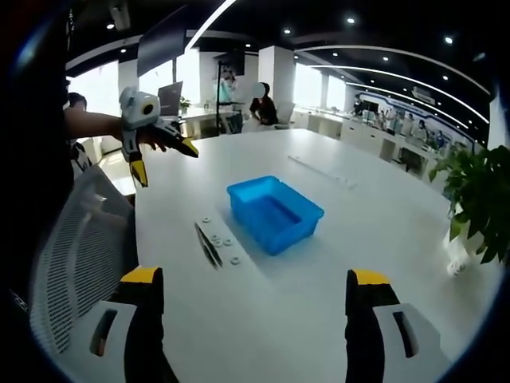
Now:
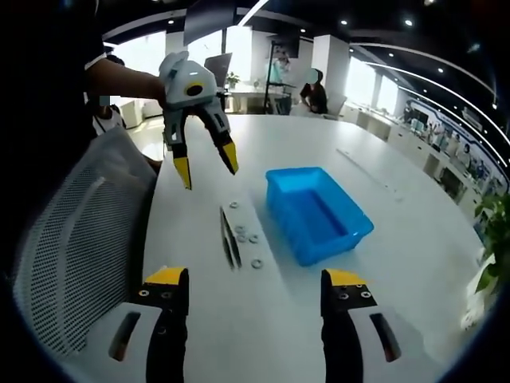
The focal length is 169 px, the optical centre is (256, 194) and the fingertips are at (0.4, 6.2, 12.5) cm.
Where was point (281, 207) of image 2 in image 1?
[244, 213]
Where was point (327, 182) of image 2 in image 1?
[280, 186]
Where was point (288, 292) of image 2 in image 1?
[266, 280]
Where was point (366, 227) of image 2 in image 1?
[317, 213]
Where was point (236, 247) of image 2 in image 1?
[215, 252]
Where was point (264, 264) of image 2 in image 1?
[240, 260]
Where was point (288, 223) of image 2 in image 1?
[253, 225]
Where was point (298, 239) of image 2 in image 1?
[263, 235]
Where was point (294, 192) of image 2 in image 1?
[253, 200]
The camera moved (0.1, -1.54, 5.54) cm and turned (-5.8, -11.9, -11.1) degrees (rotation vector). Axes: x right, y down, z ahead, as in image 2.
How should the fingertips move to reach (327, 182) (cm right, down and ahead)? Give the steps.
Match in image 1: (280, 186)
Lens distortion: small
Corrected for the turn = (280, 186) rotated by (5.8, 11.9, 11.1) degrees = (321, 176)
Parallax in x = 321 - 327 = -6 px, too small to triangulate
Depth ≈ 29.5 cm
Right of the camera ≈ 13.3 cm
Down from the camera ≈ -2.4 cm
From the fingertips = (right, down, depth) - fingertips = (13.3, -2.4, 29.5) - (0.4, 6.2, 12.5) = (12.9, -8.6, 17.0) cm
Between the fingers? no
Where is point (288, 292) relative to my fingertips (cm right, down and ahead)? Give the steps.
Match in image 1: (266, 280)
Lens distortion: too large to triangulate
Depth ≈ 17.9 cm
Right of the camera ≈ 3.9 cm
Down from the camera ≈ 11.9 cm
From the fingertips = (right, down, depth) - fingertips = (3.9, 11.9, 17.9) - (0.4, 6.2, 12.5) = (3.5, 5.7, 5.4) cm
Between the fingers? no
